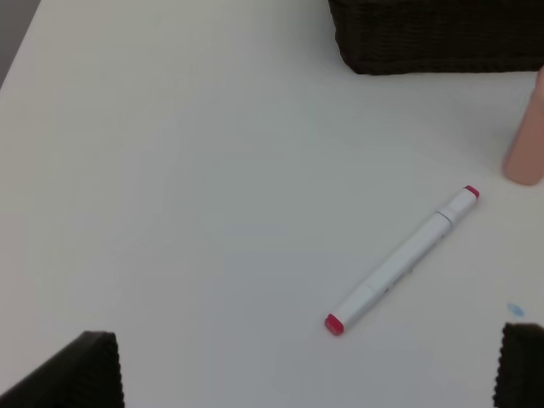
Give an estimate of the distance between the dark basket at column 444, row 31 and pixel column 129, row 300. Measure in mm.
The vector from the dark basket at column 444, row 31 to pixel column 129, row 300 has a length of 302 millimeters.
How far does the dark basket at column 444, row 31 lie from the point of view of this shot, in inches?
From where the picture was taken, the dark basket at column 444, row 31 is about 17.8 inches away.
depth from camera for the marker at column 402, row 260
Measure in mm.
In camera coordinates, the marker at column 402, row 260 has a depth of 381 millimeters.
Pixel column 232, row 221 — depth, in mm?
In this image, the depth of pixel column 232, row 221 is roughly 423 millimeters.
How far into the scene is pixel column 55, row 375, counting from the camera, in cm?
Pixel column 55, row 375 has a depth from the camera of 10.0 centimeters.
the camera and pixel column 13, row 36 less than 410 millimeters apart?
No.
